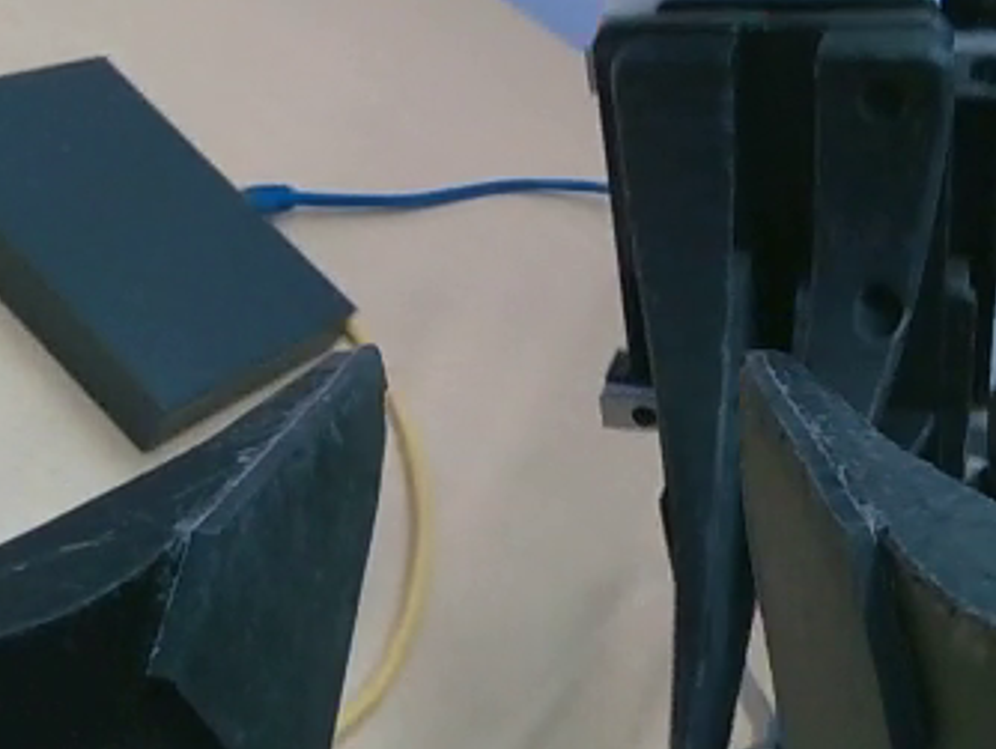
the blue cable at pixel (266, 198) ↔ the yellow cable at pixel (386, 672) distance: 214 mm
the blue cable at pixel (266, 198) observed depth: 502 mm
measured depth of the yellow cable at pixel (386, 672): 380 mm
